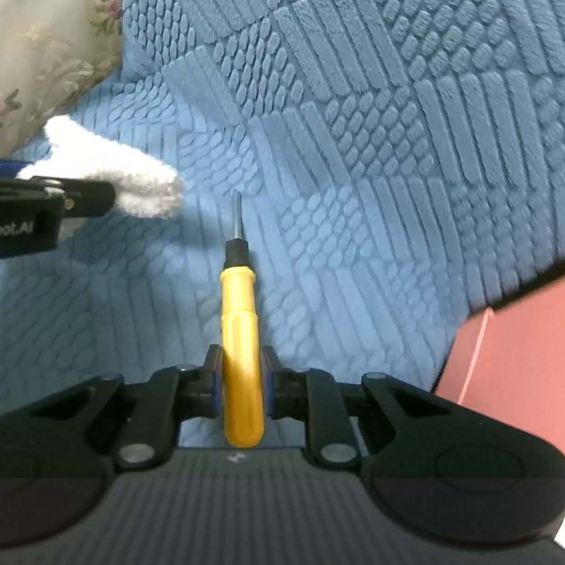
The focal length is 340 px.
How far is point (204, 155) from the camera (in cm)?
24.3
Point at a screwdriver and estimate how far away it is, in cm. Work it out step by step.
Position in the image: (239, 337)
Edge pixels: (220, 321), (258, 319)
Apparent span = sqrt((258 - 220)^2 + (321 - 319)^2) = 38 px
Actual span ≈ 1.7 cm
Distance from the camera = focal length * actual span / apparent span = 340 * 1.7 / 38 = 15.2 cm
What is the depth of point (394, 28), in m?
0.131
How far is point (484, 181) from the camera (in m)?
0.156
